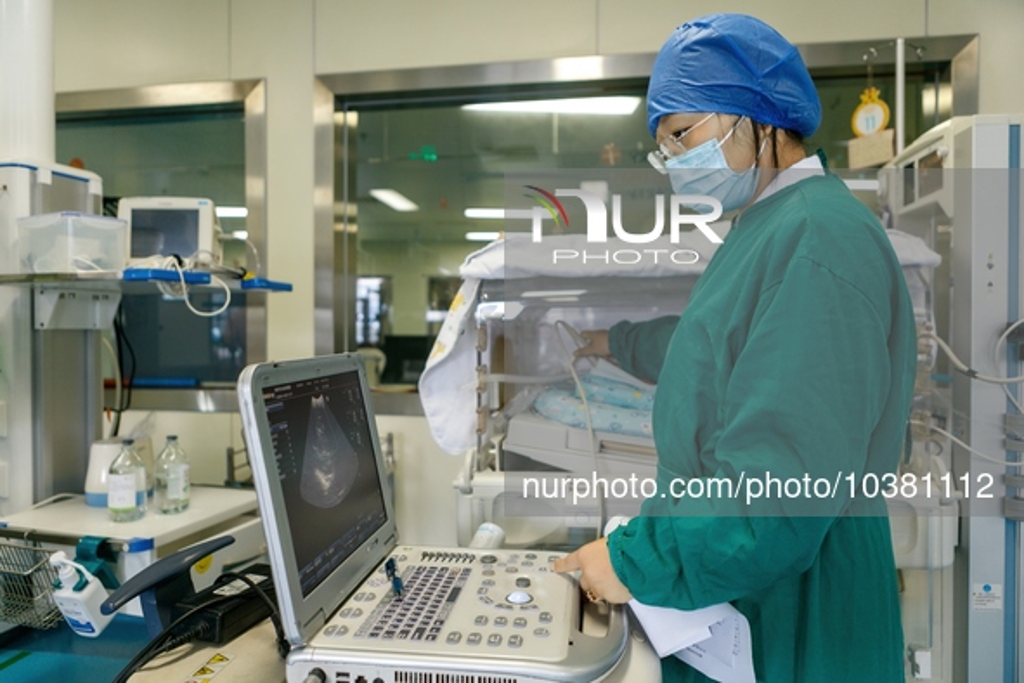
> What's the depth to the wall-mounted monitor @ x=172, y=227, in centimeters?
~218.3 centimeters.
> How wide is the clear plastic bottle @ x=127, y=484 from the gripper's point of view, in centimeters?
~7.6 centimeters.
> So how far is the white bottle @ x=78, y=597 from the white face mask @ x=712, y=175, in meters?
~1.194 meters.
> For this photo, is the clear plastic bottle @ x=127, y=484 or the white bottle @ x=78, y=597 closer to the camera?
The white bottle.
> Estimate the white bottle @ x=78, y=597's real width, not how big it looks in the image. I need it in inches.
~3.2 inches.
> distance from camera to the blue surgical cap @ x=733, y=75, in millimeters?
~1231 millimeters.
